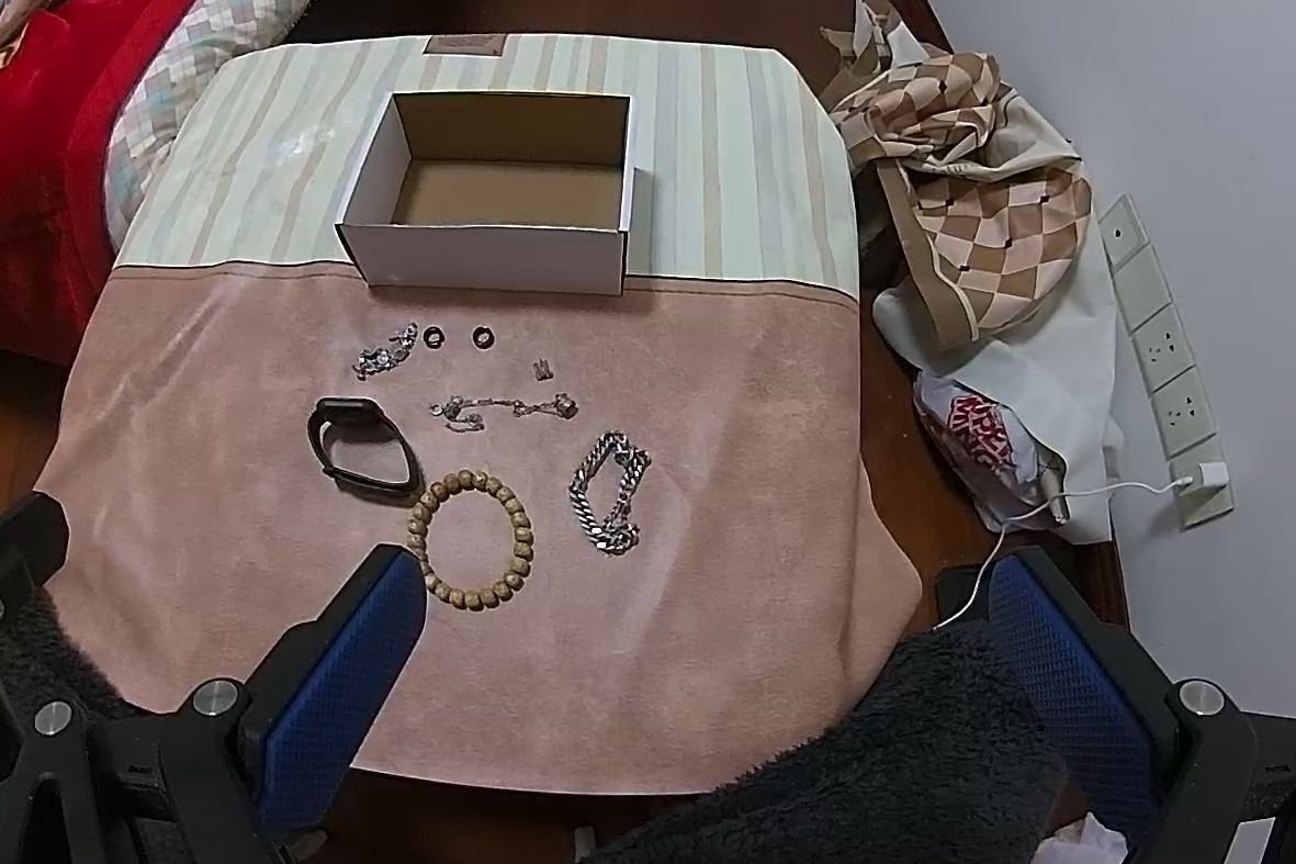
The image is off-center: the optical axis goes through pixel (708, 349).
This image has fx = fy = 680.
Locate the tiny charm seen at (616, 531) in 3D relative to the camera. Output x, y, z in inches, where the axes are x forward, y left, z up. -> (14.4, 2.0, -3.8)
